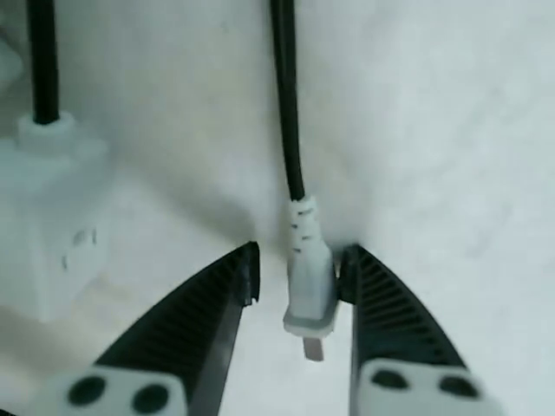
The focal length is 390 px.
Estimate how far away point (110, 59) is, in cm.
9.0
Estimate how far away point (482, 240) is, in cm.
10.8
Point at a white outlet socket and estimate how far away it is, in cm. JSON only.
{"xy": [56, 175], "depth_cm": 8.6}
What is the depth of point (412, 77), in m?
0.084
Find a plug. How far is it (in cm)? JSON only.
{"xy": [309, 318], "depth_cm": 11.7}
